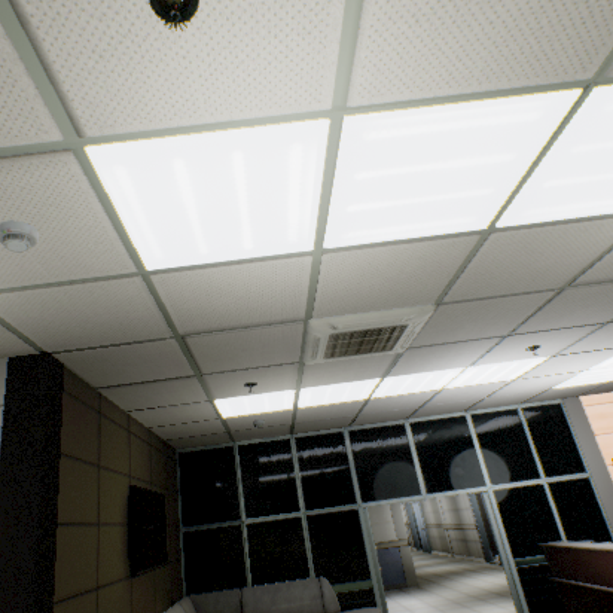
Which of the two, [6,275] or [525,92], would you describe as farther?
[6,275]

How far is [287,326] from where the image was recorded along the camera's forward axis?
371cm

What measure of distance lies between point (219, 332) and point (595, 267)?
277 cm

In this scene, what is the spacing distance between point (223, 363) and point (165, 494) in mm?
3620

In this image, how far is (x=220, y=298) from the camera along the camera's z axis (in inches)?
121

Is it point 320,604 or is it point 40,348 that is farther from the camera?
point 320,604

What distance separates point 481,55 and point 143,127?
1223 mm

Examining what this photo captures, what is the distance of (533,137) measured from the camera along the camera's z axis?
2.20 metres

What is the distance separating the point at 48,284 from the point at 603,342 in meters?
5.66

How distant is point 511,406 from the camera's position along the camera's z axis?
28.4ft

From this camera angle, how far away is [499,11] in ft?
5.26

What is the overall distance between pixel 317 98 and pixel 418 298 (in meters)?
2.12

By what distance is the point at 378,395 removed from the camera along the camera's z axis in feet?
20.9

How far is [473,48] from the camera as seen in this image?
1.71m

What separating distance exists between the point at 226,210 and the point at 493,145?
1.22 metres

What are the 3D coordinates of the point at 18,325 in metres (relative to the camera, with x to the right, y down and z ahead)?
(-1.88, 0.12, 2.94)

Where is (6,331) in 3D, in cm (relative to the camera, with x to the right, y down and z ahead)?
(-200, 16, 298)

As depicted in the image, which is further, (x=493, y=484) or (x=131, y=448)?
(x=493, y=484)

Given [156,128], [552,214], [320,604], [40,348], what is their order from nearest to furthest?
[156,128]
[552,214]
[40,348]
[320,604]

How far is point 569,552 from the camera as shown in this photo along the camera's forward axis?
251 inches

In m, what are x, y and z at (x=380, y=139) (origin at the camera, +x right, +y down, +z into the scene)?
(0.29, -0.69, 2.02)

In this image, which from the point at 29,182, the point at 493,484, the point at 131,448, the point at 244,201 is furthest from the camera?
the point at 493,484

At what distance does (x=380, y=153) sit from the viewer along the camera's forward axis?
2.10 meters
